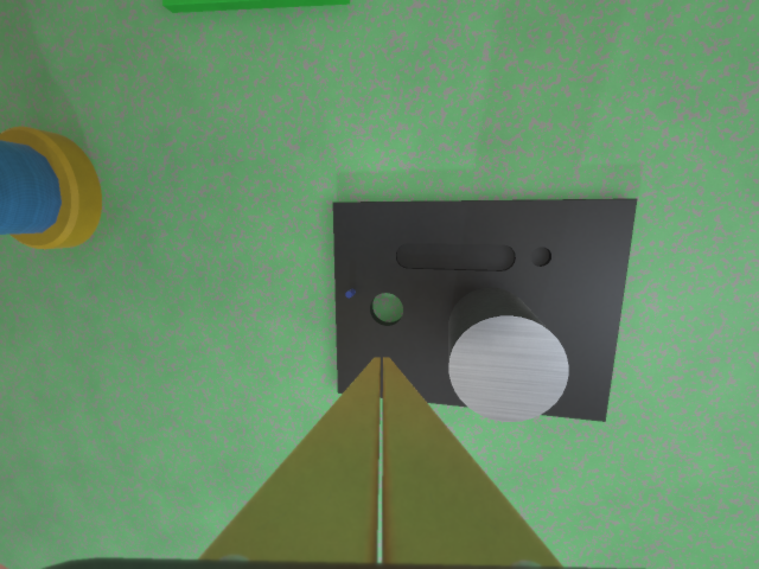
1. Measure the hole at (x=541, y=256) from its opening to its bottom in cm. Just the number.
0.5
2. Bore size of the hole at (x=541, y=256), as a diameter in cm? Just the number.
1.2
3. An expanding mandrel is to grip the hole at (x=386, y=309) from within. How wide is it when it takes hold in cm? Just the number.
2.3
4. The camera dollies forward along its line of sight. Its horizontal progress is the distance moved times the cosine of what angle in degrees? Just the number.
74
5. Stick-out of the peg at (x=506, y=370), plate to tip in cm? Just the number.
6.3
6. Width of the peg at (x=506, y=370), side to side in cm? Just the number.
5.1
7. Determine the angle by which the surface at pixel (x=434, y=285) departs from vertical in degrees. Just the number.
90
